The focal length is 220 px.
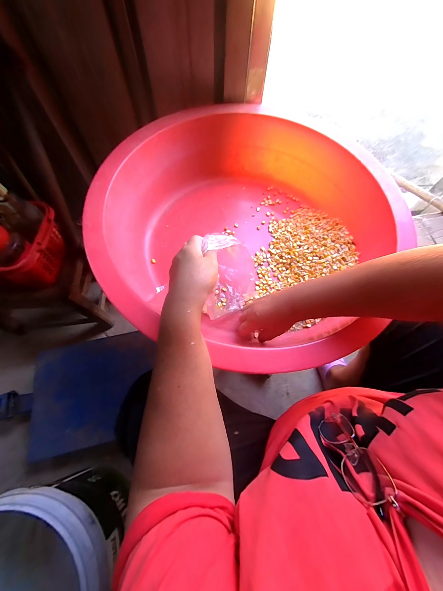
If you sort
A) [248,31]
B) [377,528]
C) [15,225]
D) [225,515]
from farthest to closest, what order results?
[15,225], [248,31], [225,515], [377,528]

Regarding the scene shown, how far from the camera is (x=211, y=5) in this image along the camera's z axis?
1.394 feet

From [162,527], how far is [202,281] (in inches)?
9.33

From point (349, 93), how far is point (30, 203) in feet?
5.658

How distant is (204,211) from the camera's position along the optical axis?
602 mm

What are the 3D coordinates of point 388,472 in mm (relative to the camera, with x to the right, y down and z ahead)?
(148, 157, 198)

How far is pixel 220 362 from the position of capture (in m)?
0.315

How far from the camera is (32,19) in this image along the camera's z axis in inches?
16.53

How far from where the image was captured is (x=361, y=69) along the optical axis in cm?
122.8

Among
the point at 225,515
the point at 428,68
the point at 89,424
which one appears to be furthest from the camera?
the point at 428,68

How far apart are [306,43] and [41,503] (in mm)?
2162

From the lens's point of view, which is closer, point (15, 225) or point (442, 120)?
point (15, 225)

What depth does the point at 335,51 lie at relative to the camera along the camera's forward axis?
125.3cm

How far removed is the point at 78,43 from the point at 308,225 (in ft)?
2.050

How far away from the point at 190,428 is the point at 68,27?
0.744m

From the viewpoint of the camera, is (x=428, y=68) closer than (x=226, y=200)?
No

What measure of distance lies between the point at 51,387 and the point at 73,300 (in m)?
0.268

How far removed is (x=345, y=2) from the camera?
1187mm

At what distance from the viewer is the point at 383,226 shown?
18.10 inches

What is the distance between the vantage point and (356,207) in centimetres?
52.3

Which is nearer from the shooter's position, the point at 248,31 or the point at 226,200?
the point at 248,31

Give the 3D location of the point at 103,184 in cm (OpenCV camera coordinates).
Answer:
(-22.4, -21.2, 42.5)

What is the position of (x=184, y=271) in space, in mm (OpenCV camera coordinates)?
(-48, -31, 287)
